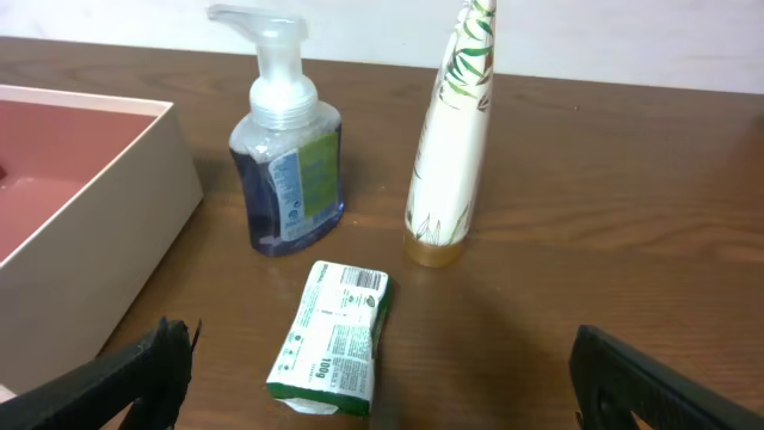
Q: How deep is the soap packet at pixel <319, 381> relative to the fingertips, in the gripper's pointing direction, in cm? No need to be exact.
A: 7 cm
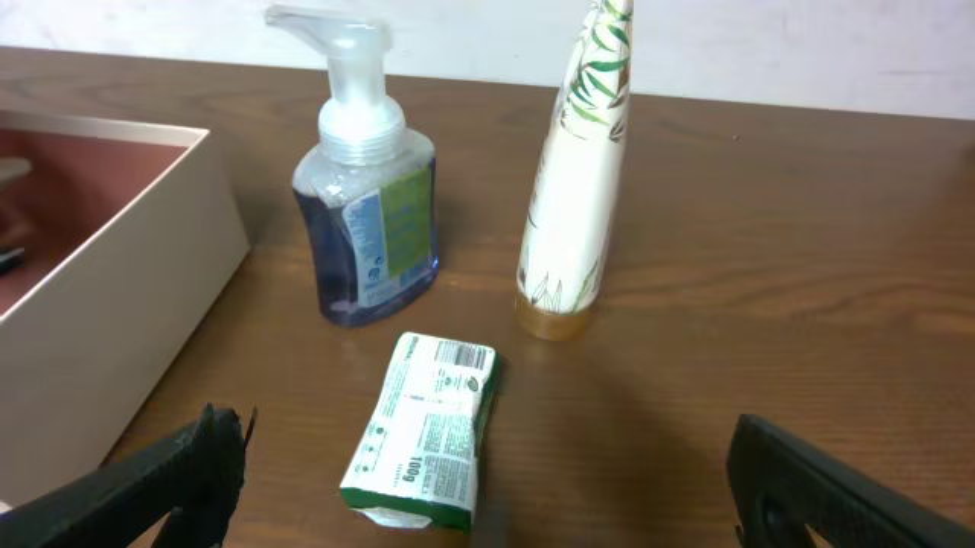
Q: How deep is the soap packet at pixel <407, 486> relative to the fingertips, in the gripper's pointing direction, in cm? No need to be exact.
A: 7 cm
